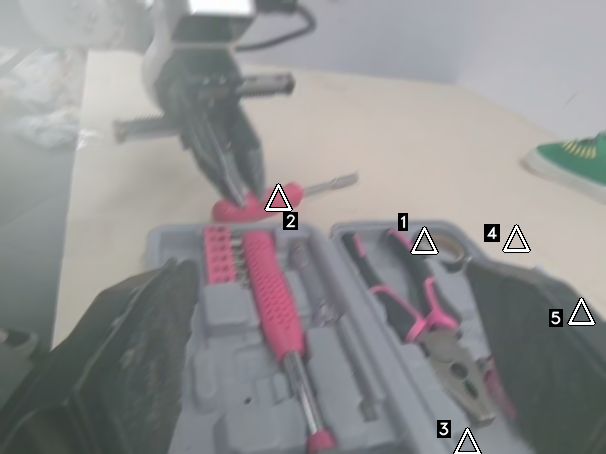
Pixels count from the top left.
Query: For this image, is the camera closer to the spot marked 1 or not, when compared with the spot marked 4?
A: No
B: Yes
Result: B
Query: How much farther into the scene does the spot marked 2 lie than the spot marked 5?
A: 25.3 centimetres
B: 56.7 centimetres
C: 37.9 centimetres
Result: A
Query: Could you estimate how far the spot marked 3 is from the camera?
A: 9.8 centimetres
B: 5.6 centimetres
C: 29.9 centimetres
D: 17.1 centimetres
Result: D
